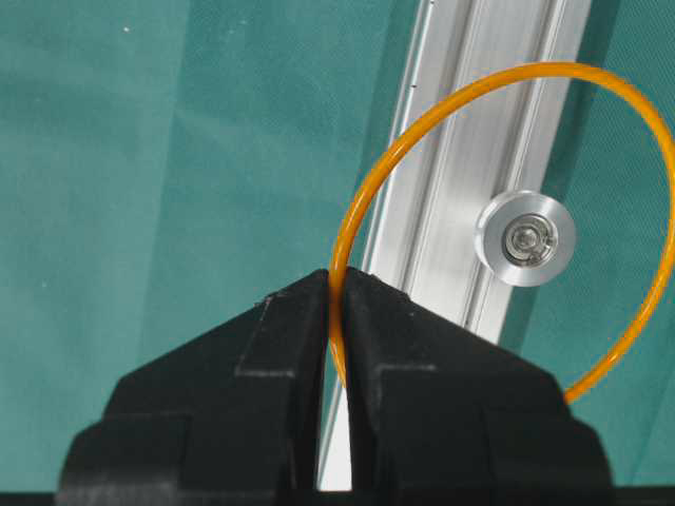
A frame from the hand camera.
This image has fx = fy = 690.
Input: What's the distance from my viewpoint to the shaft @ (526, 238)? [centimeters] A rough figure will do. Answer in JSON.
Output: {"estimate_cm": 24}
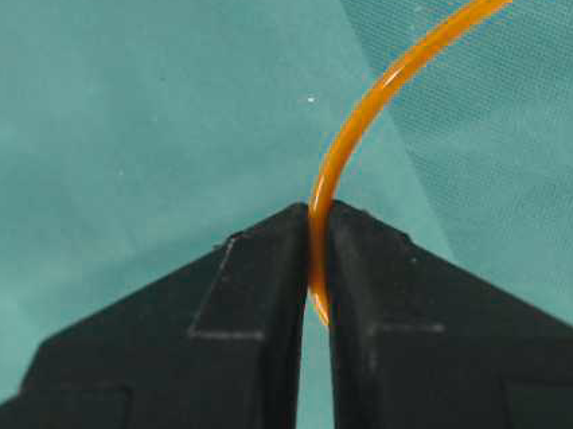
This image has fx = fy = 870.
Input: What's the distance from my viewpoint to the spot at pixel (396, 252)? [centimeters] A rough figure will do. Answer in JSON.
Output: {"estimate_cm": 11}
